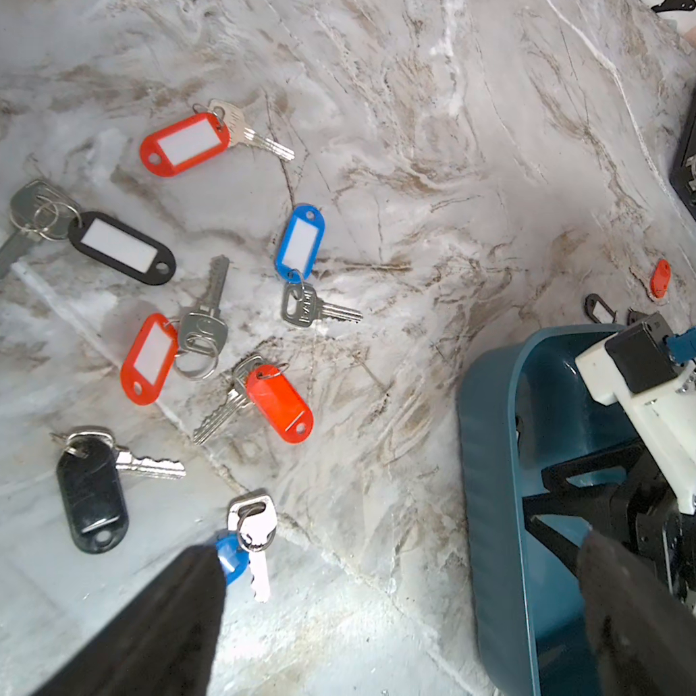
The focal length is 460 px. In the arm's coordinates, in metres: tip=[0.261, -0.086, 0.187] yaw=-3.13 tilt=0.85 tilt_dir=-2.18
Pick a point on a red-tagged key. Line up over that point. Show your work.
Red-tagged key: pixel (269, 387)
Going straight down, the gripper lands at: (219, 467)
Gap right in the image ≈ 0.021 m
Gap up in the image ≈ 0.039 m
Image right, in the arm's axes = (cos(yaw), sin(yaw)) = (cos(-3.13), sin(-3.13)) = (-1.000, -0.012)
Image up, in the arm's axes = (-sin(yaw), cos(yaw)) = (0.012, -1.000)
Move = gap right · image right + gap up · image up = 0.021 · (-1.000, -0.012) + 0.039 · (0.012, -1.000) = (-0.021, -0.039) m
Goal = tip + move = (0.261, -0.086) + (-0.021, -0.039) = (0.240, -0.125) m
Length of the move = √((-0.021)² + (-0.039)²) = 0.044 m
Lined up before the move (within 0.02 m)? 0.044 ≥ 0.02, so no
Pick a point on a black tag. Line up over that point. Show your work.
Black tag: pixel (102, 235)
Going straight down, the gripper lands at: (219, 467)
Gap right in the image ≈ -0.063 m
Gap up in the image ≈ 0.106 m
Image right, in the arm's axes = (cos(yaw), sin(yaw)) = (cos(-3.13), sin(-3.13)) = (-1.000, -0.012)
Image up, in the arm's axes = (-sin(yaw), cos(yaw)) = (0.012, -1.000)
Move = gap right · image right + gap up · image up = -0.063 · (-1.000, -0.012) + 0.106 · (0.012, -1.000) = (0.064, -0.105) m
Goal = tip + move = (0.261, -0.086) + (0.064, -0.105) = (0.325, -0.191) m
Length of the move = √(0.064² + (-0.105)²) = 0.123 m
Lined up before the move (within 0.02 m)? 0.123 ≥ 0.02, so no
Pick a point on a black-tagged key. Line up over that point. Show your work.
Black-tagged key: pixel (88, 464)
Going straight down, the gripper lands at: (219, 467)
Gap right in the image ≈ -0.058 m
Gap up in the image ≈ 0.007 m
Image right, in the arm's axes = (cos(yaw), sin(yaw)) = (cos(-3.13), sin(-3.13)) = (-1.000, -0.012)
Image up, in the arm's axes = (-sin(yaw), cos(yaw)) = (0.012, -1.000)
Move = gap right · image right + gap up · image up = -0.058 · (-1.000, -0.012) + 0.007 · (0.012, -1.000) = (0.058, -0.006) m
Goal = tip + move = (0.261, -0.086) + (0.058, -0.006) = (0.319, -0.092) m
Length of the move = √(0.058² + (-0.006)²) = 0.058 m
Lined up before the move (within 0.02 m)? 0.058 ≥ 0.02, so no
